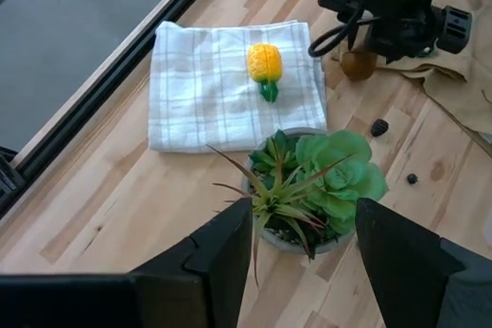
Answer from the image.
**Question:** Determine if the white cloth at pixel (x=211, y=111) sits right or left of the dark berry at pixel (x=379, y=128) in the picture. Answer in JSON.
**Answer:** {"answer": "left"}

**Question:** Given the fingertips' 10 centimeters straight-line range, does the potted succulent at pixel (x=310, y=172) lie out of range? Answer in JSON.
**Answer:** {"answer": true}

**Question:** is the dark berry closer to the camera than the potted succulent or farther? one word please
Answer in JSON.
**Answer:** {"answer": "farther"}

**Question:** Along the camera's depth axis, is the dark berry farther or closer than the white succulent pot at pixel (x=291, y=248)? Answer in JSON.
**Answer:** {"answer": "farther"}

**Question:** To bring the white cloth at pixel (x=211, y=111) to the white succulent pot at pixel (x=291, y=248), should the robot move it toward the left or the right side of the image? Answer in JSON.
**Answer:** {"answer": "right"}

